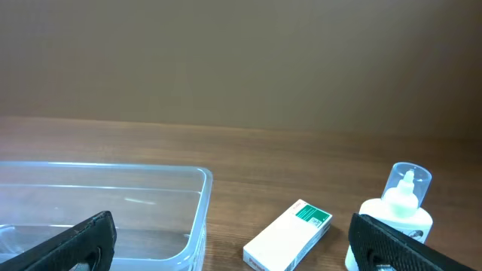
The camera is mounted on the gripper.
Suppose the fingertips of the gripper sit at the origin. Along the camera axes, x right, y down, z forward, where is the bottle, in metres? (0.145, 0.034, 0.128)
